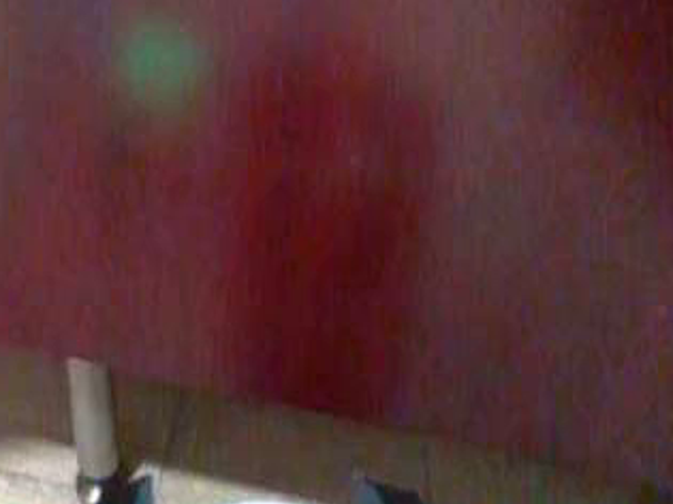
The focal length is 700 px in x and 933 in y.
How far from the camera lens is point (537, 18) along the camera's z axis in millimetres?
443

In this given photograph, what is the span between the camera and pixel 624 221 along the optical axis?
50.1 centimetres

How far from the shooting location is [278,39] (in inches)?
17.93

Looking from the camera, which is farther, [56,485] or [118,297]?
[56,485]

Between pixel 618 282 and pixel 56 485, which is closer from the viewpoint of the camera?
pixel 618 282

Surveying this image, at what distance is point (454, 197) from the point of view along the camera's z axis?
1.640 ft

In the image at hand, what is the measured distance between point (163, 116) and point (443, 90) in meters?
0.190

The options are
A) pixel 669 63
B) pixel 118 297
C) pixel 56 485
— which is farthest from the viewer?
pixel 56 485

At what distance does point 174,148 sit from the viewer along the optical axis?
1.619ft

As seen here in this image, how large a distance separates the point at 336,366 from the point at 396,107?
17.7cm

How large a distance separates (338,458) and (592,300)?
36.2 cm

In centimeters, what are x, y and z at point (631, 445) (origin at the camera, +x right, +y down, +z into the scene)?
(22.9, 11.6, 59.0)

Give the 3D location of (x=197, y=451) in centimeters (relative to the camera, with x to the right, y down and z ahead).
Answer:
(-16.2, 17.4, 78.6)

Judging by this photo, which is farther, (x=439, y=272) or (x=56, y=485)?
(x=56, y=485)

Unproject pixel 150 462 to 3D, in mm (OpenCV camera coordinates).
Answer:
(-212, 180, 766)

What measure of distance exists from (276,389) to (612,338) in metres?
0.256

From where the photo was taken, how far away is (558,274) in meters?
0.523

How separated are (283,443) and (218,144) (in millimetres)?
390

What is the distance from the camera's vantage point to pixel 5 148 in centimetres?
50.0

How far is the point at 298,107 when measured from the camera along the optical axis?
47.6 centimetres

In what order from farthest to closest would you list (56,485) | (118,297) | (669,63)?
(56,485) → (118,297) → (669,63)

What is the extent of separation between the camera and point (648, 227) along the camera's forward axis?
0.502 m

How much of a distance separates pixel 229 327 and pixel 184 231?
0.248ft
